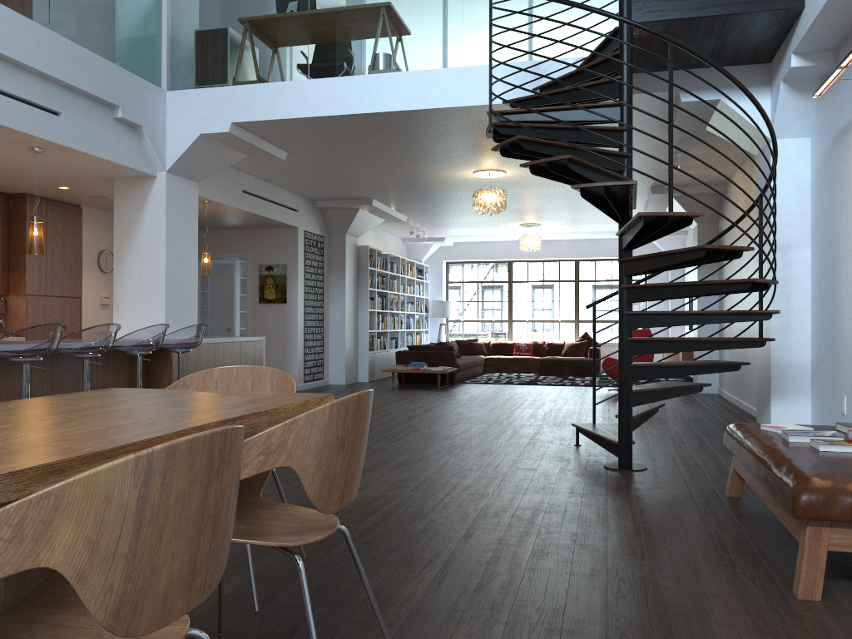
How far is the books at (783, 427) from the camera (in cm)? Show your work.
Edges: (760, 428), (813, 428)
True size ≈ 28.5 cm
Size in pixels = 813 - 760 = 53 px
Focal length ≈ 740 px
Depth = focal length × true size / size in pixels = 740 × 28.5 / 53 = 397.9 cm
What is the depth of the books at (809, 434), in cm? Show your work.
Edges: (782, 435), (844, 435)
True size ≈ 30.3 cm
Size in pixels = 844 - 782 = 62 px
Depth = focal length × true size / size in pixels = 740 × 30.3 / 62 = 361.6 cm
